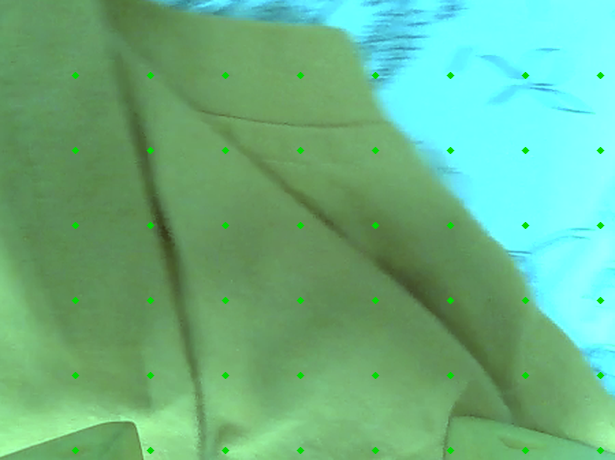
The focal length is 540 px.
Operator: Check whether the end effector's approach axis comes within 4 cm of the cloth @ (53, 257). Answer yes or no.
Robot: No.
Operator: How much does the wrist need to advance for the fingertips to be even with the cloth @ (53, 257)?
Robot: 2.5 cm.
